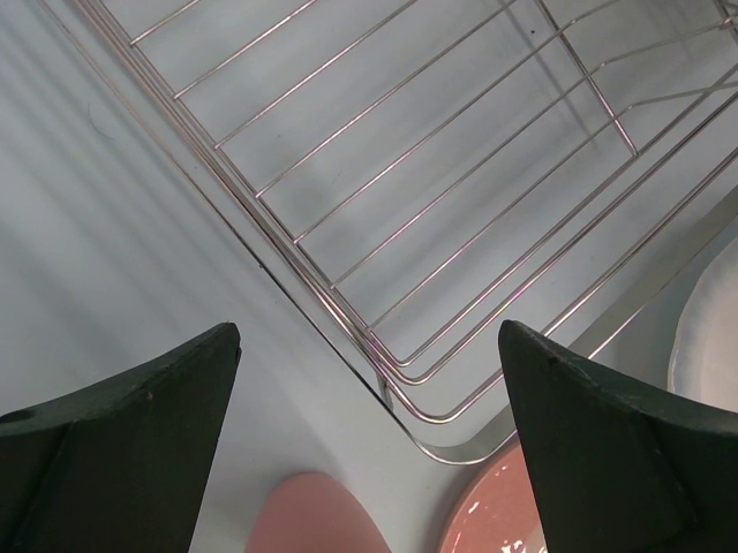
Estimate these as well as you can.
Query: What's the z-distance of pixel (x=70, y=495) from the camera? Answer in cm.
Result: Maybe 6.8 centimetres.
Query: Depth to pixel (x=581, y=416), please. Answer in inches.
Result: 3.6 inches, roughly.
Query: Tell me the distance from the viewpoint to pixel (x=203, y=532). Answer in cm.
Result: Looks like 24.5 centimetres.
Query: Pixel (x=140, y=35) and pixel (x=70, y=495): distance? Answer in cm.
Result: I'd say 23.3 centimetres.
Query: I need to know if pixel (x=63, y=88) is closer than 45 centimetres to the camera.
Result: Yes.
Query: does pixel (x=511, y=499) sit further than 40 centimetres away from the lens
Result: No.
